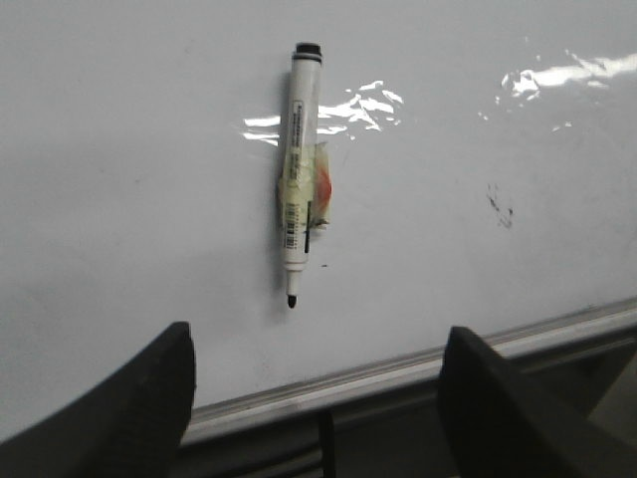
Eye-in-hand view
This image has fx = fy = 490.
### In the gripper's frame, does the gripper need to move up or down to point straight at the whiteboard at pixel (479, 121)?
Up.

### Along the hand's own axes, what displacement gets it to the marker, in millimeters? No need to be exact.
Left: 9 mm, up: 4 mm, forward: 141 mm.

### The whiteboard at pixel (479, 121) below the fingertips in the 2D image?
No.

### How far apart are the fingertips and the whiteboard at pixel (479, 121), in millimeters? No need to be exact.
220 mm.

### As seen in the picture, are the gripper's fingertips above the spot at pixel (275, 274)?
No.

